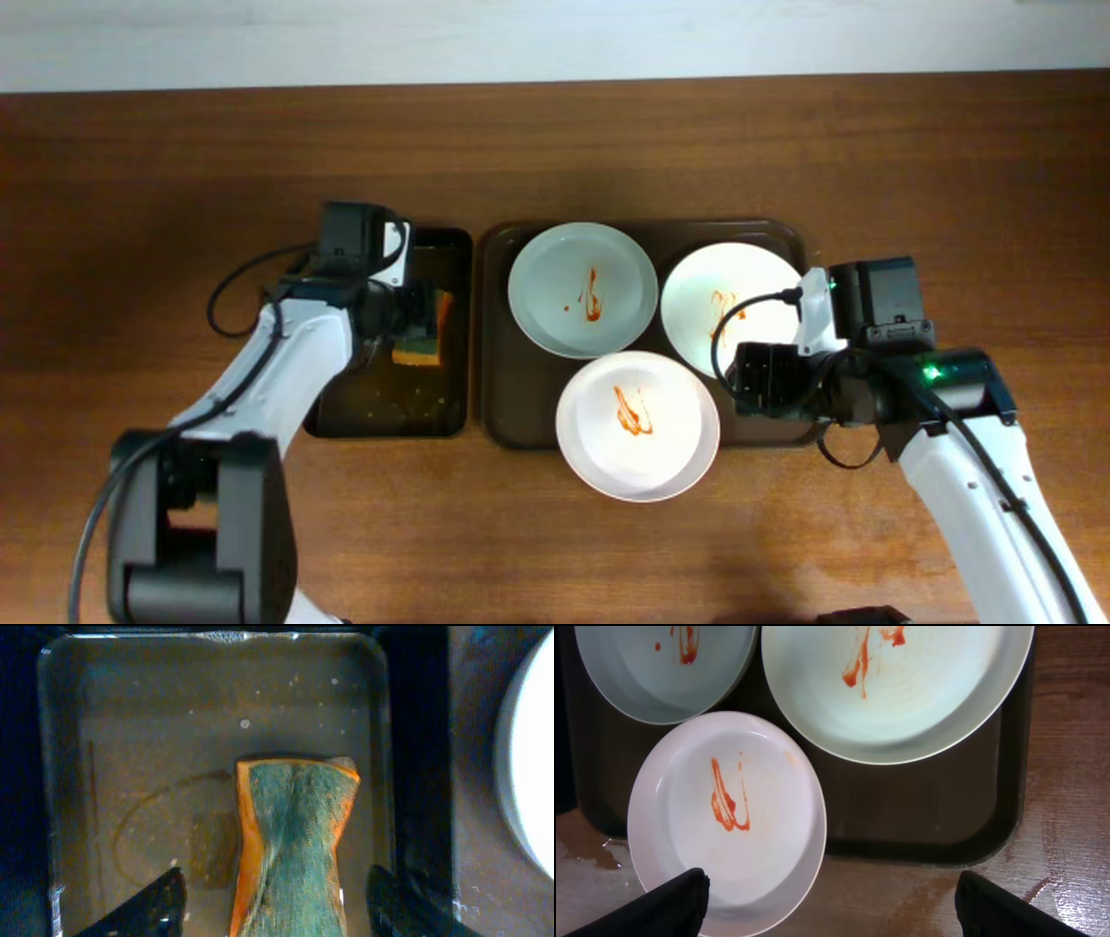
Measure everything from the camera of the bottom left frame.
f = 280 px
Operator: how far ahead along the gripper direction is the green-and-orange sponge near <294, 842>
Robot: 2.5 centimeters
